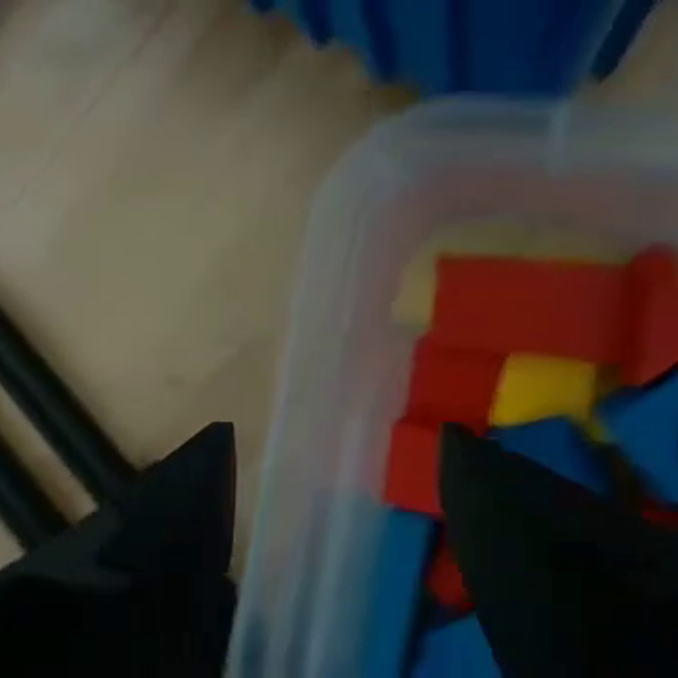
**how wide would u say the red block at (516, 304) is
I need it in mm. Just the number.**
28

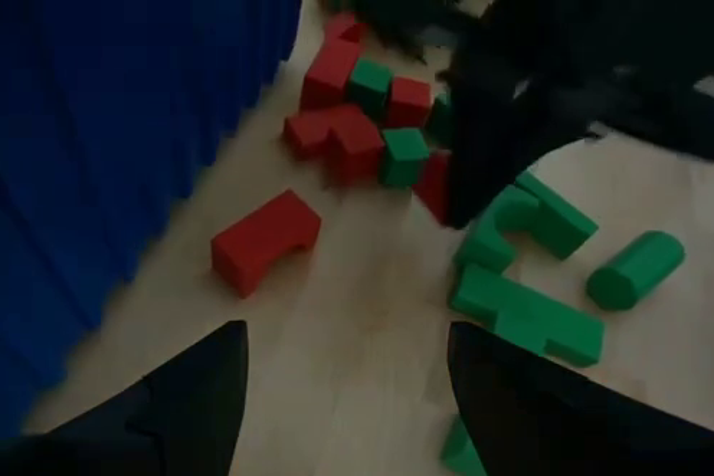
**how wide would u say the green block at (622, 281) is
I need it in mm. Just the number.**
29

